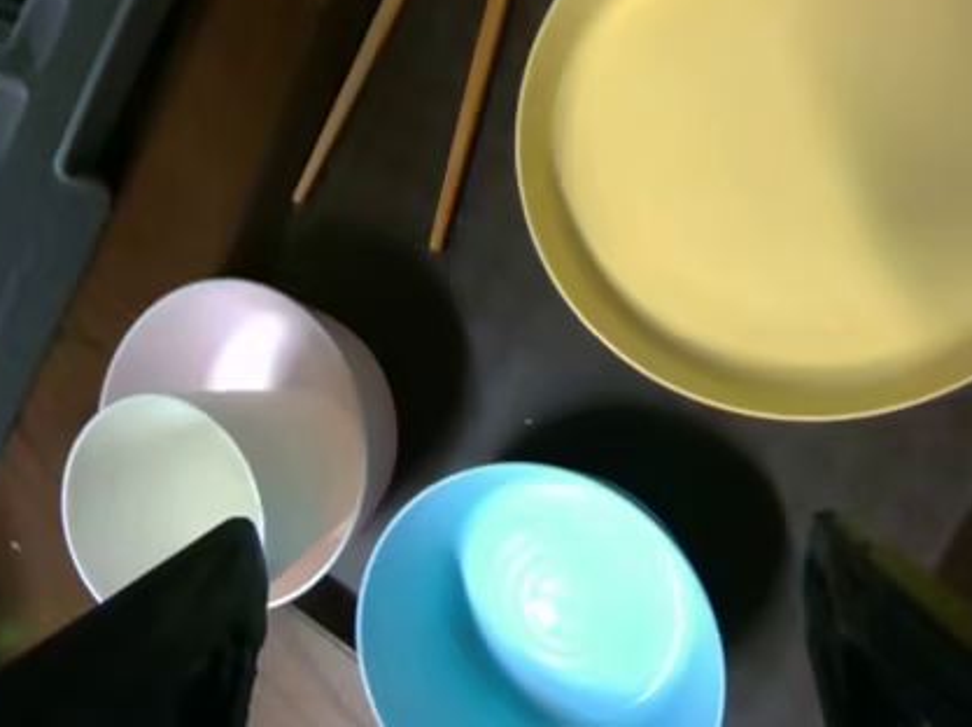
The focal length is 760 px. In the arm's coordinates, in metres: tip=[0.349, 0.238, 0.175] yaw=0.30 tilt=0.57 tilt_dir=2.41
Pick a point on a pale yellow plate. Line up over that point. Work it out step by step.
Pale yellow plate: at (837, 96)
Spot straight below the gripper: (680, 429)
Gap right in the image: about 0.052 m
Gap up in the image: about 0.112 m
Image right, in the arm's axes = (cos(yaw), sin(yaw)) = (cos(0.30), sin(0.30)) = (0.955, 0.296)
Image up, in the arm's axes = (-sin(yaw), cos(yaw)) = (-0.296, 0.955)
Move = gap right * image right + gap up * image up = 0.052 * (0.955, 0.296) + 0.112 * (-0.296, 0.955) = (0.017, 0.122) m
New position = tip + move = (0.349, 0.238) + (0.017, 0.122) = (0.366, 0.360) m
Distance to move = sqrt(0.017^2 + 0.122^2) = 0.123 m
Lined up already (within 0.02 m)? 0.123 >= 0.02, so no
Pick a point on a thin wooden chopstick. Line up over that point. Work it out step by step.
Thin wooden chopstick: at (481, 71)
Spot straight below the gripper: (680, 429)
Gap right in the image: about -0.073 m
Gap up in the image: about 0.133 m
Image right, in the arm's axes = (cos(yaw), sin(yaw)) = (cos(0.30), sin(0.30)) = (0.955, 0.296)
Image up, in the arm's axes = (-sin(yaw), cos(yaw)) = (-0.296, 0.955)
Move = gap right * image right + gap up * image up = -0.073 * (0.955, 0.296) + 0.133 * (-0.296, 0.955) = (-0.109, 0.105) m
New position = tip + move = (0.349, 0.238) + (-0.109, 0.105) = (0.240, 0.343) m
Distance to move = sqrt((-0.109)^2 + 0.105^2) = 0.151 m
Lined up already (within 0.02 m)? 0.151 >= 0.02, so no
